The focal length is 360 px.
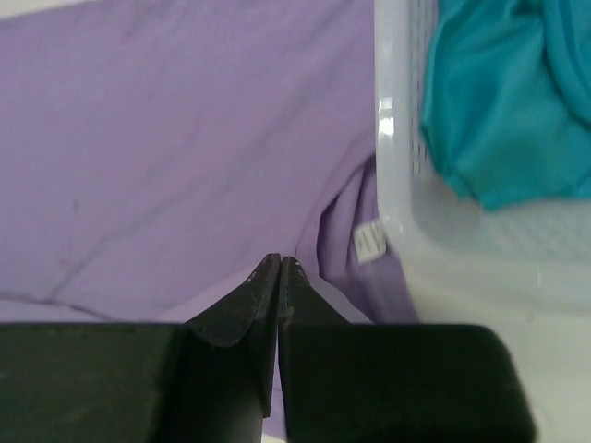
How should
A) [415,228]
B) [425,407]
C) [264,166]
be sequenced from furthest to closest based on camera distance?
[264,166]
[415,228]
[425,407]

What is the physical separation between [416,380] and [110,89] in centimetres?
37.9

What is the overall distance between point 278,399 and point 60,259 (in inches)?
10.01

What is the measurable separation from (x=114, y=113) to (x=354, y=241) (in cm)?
24.9

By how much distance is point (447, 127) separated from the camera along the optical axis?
19.2 cm

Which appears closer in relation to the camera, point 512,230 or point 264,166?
point 512,230

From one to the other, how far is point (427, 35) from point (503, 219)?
0.126 metres

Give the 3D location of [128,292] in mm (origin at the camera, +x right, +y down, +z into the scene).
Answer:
(-154, 60, 331)

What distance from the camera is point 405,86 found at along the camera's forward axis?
161 millimetres

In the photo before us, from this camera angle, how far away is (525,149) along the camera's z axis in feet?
0.611

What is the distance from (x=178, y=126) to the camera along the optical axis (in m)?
0.309

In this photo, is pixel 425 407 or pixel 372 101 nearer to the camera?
pixel 425 407

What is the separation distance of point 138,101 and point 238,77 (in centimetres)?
10.1

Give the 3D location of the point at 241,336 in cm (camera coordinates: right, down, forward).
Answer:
(-1.0, 2.1, 7.0)

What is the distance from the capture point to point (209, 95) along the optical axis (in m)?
0.299

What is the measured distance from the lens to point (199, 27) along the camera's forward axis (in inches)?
11.89

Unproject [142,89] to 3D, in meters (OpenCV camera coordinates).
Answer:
(-0.137, -0.123, 0.321)

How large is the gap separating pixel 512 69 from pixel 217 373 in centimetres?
20.4

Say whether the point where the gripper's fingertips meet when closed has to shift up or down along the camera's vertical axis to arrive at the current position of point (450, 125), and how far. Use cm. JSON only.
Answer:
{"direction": "up", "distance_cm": 7.1}

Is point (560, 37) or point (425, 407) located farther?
point (560, 37)

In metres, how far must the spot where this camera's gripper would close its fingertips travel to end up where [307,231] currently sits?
0.126

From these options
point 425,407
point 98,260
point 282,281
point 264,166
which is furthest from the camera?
point 98,260

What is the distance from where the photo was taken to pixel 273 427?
285 mm

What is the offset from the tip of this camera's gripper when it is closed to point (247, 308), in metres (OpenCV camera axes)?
(-0.006, 0.004, -0.058)

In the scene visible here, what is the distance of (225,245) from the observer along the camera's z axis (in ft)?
0.976

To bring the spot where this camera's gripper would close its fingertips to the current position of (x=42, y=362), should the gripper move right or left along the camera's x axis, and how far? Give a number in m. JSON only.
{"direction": "left", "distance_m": 0.017}

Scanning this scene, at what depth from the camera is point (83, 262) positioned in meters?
0.347
